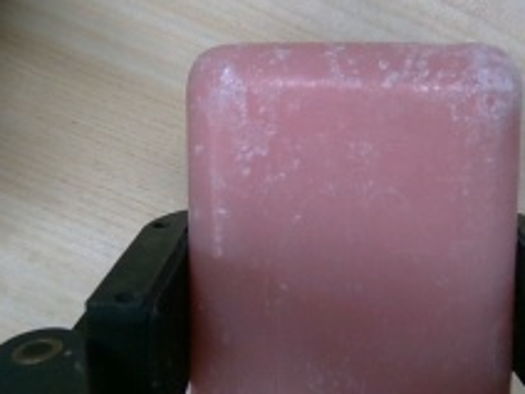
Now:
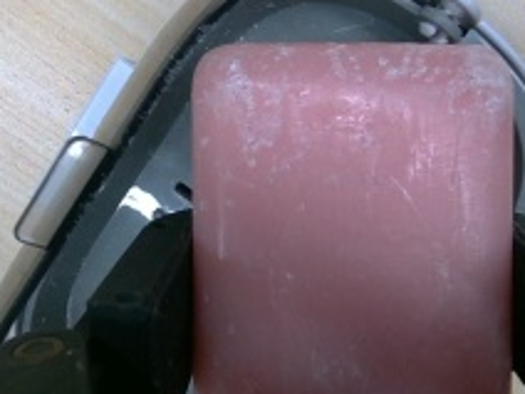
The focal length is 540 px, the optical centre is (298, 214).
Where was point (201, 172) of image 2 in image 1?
moved
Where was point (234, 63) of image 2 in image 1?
moved
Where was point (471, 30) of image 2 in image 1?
out of view
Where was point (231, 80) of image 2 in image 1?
moved
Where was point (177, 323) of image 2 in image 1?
on the gripper
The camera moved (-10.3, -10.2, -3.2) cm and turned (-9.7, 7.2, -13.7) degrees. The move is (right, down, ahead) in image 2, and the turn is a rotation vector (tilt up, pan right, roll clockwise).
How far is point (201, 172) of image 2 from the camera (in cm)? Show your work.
In image 1: it moved, so can't triangulate
Depth ≈ 8.3 cm
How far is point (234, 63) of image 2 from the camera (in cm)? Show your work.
In image 1: it moved, so can't triangulate
Depth ≈ 8.1 cm
